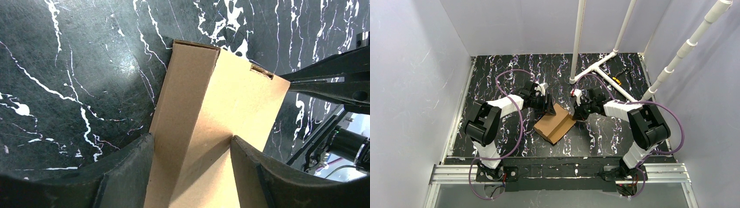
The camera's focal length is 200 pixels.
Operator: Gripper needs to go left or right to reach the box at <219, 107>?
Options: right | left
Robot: right
